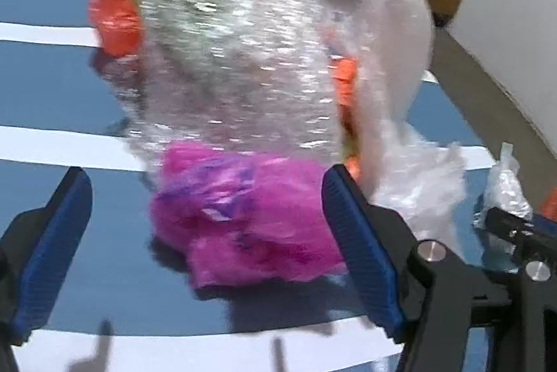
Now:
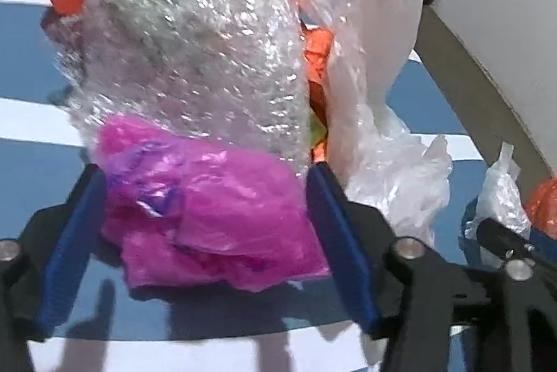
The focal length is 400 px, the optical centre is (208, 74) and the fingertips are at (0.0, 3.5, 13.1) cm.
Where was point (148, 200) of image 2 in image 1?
[215, 206]
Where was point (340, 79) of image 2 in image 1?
[366, 99]
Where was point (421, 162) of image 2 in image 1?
[439, 164]
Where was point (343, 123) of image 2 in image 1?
[370, 136]
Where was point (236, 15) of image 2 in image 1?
[275, 50]
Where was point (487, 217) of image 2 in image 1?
[492, 207]
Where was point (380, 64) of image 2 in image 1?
[399, 87]
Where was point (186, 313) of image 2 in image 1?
[245, 309]
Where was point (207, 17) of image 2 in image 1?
[251, 53]
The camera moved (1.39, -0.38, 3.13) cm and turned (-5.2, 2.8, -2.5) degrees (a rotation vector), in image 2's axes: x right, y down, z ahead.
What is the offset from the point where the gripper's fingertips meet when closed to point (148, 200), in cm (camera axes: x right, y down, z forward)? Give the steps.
Match in image 1: (215, 206)
Lens distortion: small
With the camera's turn undone = (215, 206) rotated by (5.2, -2.8, 2.5) degrees = (191, 167)
Shift in x = 191 - 148 = 43 px
Pixels from centre = 191 - 208 = -17 px
Depth = (focal length * move right - pixels from centre * move ahead) / shift = (400 * 1.39 - (-17) * 3.13) / 43 = (556 - (-53.21)) / 43 = 609.21 / 43 = 14.2 cm
Right of the camera ≈ -2.2 cm
Down from the camera ≈ 4.7 cm
Offset = (right, down, depth) - fingertips = (-2.2, 4.7, 14.2) - (0.0, 3.5, 13.1) = (-2.2, 1.2, 1.1) cm
Would closing now pinch that exact spot? maybe
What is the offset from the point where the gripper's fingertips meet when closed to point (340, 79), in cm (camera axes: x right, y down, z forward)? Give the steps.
Match in image 1: (366, 99)
Lens distortion: too large to triangulate
Estimated depth ≈ 18.2 cm
Right of the camera ≈ 6.2 cm
Down from the camera ≈ 0.2 cm
Offset = (right, down, depth) - fingertips = (6.2, 0.2, 18.2) - (0.0, 3.5, 13.1) = (6.2, -3.3, 5.1) cm
Would closing now pinch that exact spot? no
